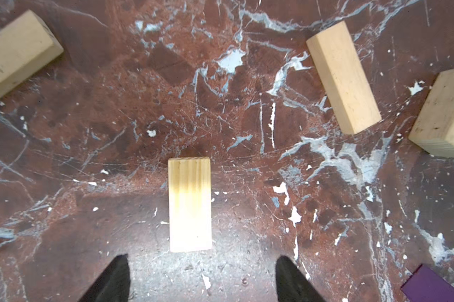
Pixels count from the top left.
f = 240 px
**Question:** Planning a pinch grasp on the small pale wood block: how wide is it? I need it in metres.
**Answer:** Roughly 0.029 metres.

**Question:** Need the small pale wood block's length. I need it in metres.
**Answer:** Roughly 0.062 metres.

